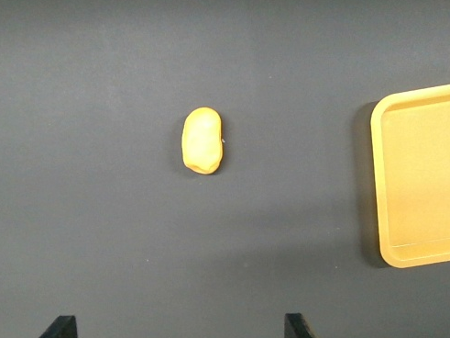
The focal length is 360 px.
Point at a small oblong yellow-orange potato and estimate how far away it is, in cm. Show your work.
Pixel: (203, 128)
Opposite edges: (202, 107), (202, 173)
Size in pixels = 173 − 107 = 66 px
Physical size ≈ 9.2 cm
Distance = focal length × physical size ÷ size in pixels = 360 × 9.2 ÷ 66 = 50.2 cm
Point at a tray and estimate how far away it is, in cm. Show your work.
Pixel: (433, 132)
Opposite edges: (431, 88), (444, 260)
Size in pixels = √((444 − 431)² + (260 − 88)²) = 172 px
Physical size ≈ 26.1 cm
Distance = focal length × physical size ÷ size in pixels = 360 × 26.1 ÷ 172 = 54.6 cm
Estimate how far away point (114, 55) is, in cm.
51.9
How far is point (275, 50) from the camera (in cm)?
51.6
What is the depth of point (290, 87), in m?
0.53
